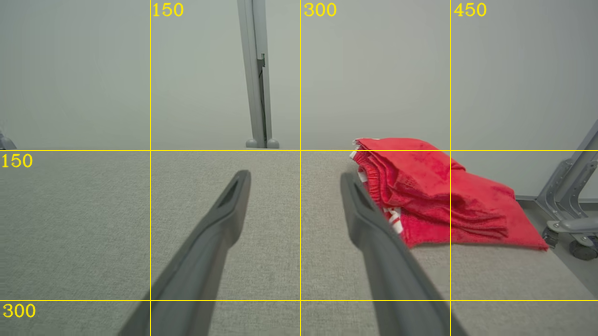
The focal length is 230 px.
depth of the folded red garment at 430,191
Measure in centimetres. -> The estimated depth of the folded red garment at 430,191 from the camera is 25.2 cm.
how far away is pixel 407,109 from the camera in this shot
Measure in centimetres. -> The distance between the lens and pixel 407,109 is 66.3 cm.
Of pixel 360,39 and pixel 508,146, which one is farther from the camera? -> Seen from the camera, of pixel 508,146 and pixel 360,39 the further one is pixel 508,146.
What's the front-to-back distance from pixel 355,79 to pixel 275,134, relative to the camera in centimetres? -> Along the optical axis, pixel 275,134 is offset behind pixel 355,79 by 10.5 cm.
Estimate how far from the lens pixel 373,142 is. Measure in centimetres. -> Measured from the camera, pixel 373,142 is 33.1 cm away.
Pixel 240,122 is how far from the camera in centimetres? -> The z-distance from the camera to pixel 240,122 is 71.1 cm.
